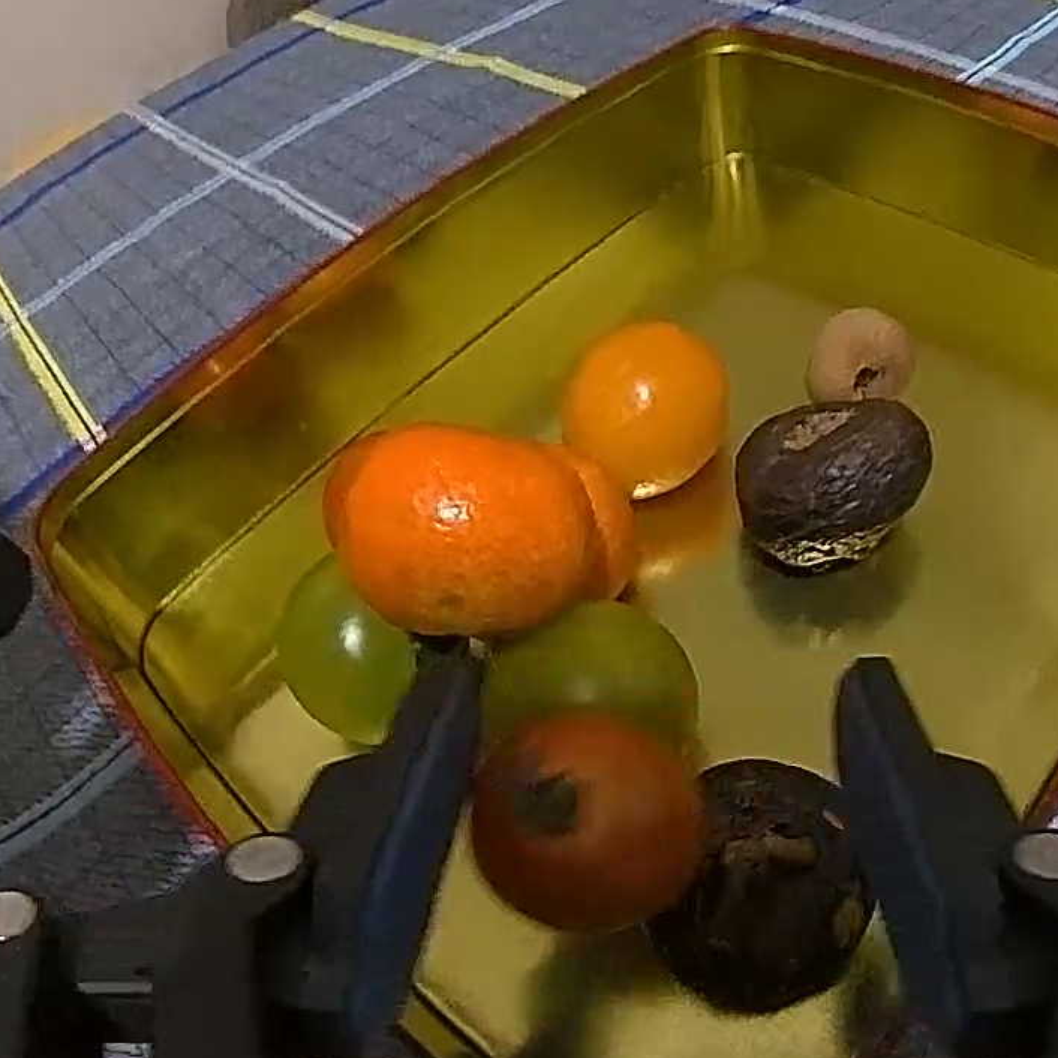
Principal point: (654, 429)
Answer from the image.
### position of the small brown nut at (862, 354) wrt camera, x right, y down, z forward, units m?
0.046, -0.019, 0.195

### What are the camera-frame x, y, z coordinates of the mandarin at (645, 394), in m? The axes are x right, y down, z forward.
-0.001, -0.010, 0.183

